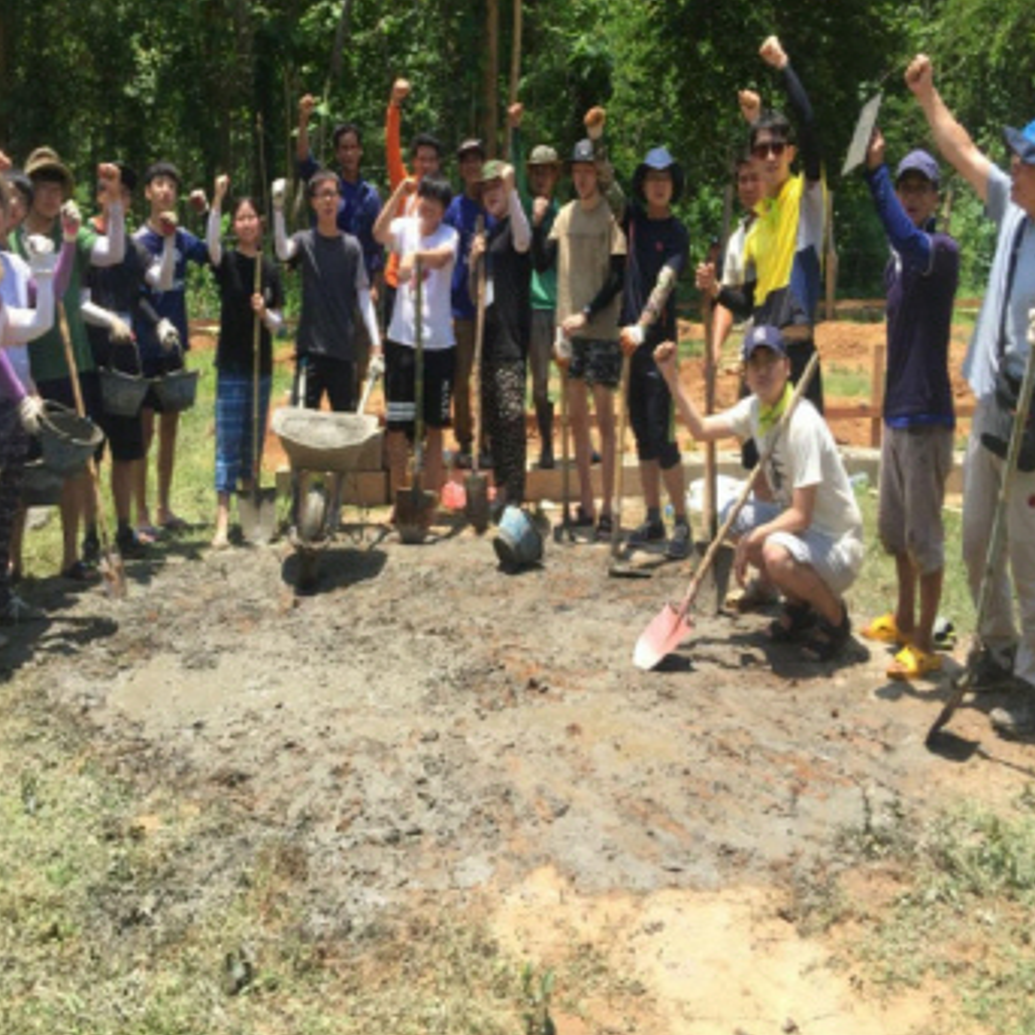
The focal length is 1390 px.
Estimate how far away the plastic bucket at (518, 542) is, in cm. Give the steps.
Edge pixels: (517, 505), (517, 573)
Physical size ≈ 31.3 cm
Size in the image = 573 - 505 = 68 px
Distance = focal length * physical size / size in the image = 1390 * 31.3 / 68 = 639.8 cm
